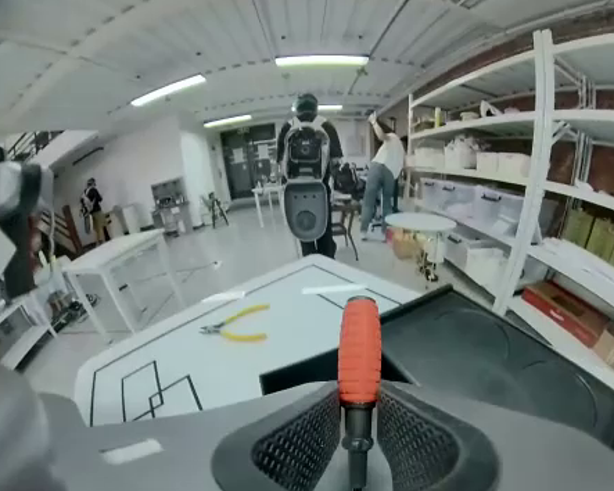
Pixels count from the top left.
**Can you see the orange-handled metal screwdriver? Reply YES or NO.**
YES

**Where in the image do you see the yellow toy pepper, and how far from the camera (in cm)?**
I'd need a view that shows the yellow toy pepper, and this one doesn't.

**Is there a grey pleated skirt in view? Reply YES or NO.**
NO

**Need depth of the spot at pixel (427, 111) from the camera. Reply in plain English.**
Its depth is about 234.9 centimeters.

